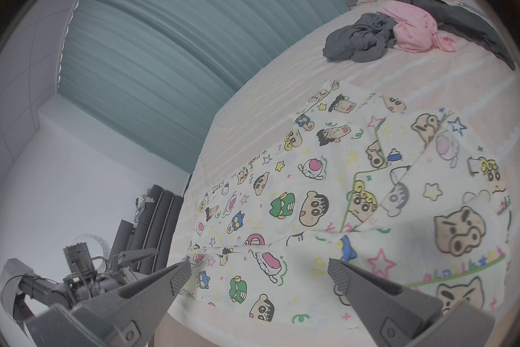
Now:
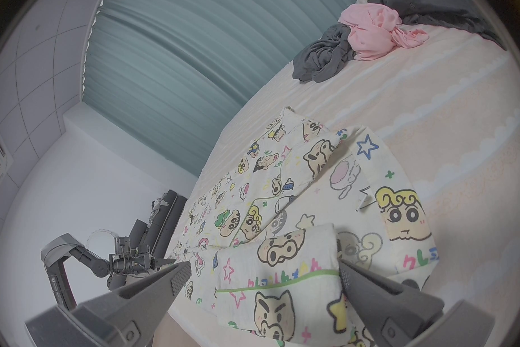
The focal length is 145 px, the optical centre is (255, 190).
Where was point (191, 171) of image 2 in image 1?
[175, 163]
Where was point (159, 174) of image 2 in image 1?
[143, 168]
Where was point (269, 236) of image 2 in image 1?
[393, 212]
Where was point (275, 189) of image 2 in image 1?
[375, 161]
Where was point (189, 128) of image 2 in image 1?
[174, 116]
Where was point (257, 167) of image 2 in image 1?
[325, 139]
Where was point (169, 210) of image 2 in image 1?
[155, 207]
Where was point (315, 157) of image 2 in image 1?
[424, 128]
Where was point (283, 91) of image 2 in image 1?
[306, 69]
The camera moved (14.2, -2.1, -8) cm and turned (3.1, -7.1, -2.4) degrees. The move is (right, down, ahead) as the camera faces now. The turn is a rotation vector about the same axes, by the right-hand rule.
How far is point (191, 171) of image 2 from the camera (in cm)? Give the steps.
In image 1: (175, 163)
Lens distortion: too large to triangulate
Depth ~ 248.3 cm
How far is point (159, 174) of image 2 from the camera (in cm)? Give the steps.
In image 1: (143, 168)
Lens distortion: too large to triangulate
Depth ~ 205.1 cm
